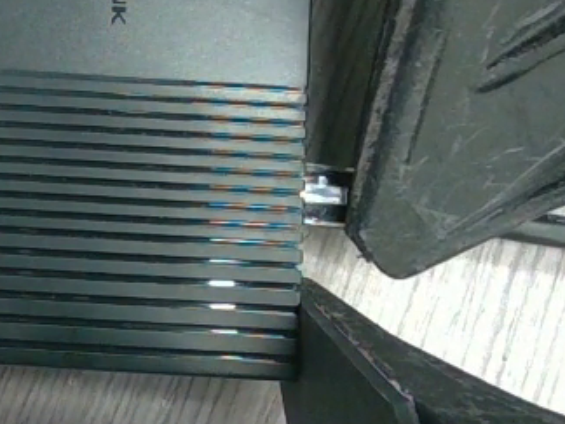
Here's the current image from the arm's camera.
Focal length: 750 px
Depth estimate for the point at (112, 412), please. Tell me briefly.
149 mm, roughly.
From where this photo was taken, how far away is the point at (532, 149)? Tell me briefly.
Roughly 121 mm.
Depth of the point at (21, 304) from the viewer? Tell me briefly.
Maybe 119 mm.
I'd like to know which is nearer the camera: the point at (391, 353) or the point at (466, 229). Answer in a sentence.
It looks like the point at (391, 353) is nearer.
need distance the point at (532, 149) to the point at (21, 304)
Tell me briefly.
About 82 mm.
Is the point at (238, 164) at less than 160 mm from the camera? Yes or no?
Yes.
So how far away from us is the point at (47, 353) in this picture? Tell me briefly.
Roughly 119 mm from the viewpoint.
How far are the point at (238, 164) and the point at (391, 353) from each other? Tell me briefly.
Best guess: 41 mm.
